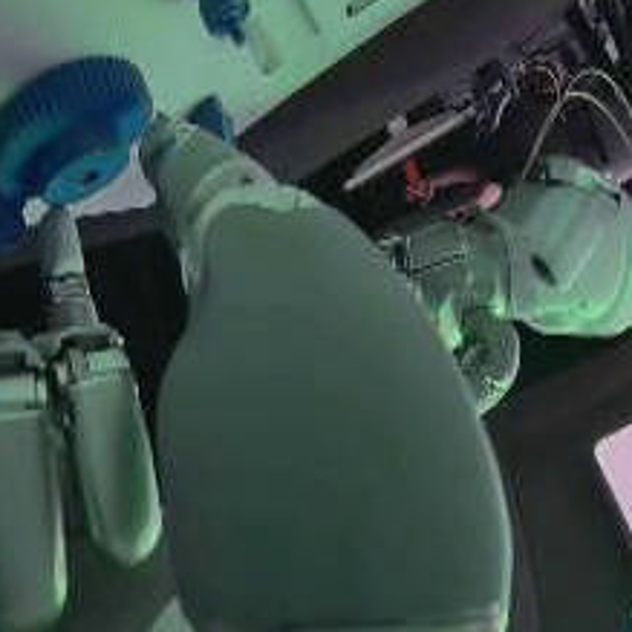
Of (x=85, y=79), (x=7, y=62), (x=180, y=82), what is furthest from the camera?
(x=180, y=82)

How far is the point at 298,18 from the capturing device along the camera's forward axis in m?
0.150

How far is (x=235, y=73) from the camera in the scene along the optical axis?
6.47 inches

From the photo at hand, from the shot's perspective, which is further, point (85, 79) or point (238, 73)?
point (238, 73)

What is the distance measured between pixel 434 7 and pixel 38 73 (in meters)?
0.229

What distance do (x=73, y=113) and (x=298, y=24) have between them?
4.13 inches

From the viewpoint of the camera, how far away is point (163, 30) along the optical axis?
104 millimetres

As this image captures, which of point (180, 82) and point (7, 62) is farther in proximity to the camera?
point (180, 82)

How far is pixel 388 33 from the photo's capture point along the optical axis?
0.732 ft

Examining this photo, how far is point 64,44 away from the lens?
7.9 cm

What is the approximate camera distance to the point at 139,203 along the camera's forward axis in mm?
257

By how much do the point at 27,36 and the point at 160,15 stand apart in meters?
0.042

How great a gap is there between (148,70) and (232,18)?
0.044 m

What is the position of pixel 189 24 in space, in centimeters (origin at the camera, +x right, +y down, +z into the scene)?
(-3.7, -7.8, 11.0)

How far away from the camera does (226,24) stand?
0.095 metres

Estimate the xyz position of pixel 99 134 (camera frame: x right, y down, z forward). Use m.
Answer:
(-0.066, -0.047, 0.104)

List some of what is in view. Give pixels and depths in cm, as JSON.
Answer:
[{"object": "gear", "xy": [70, 131], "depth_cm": 9.7}]

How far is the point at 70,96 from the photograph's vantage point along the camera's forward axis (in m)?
0.086
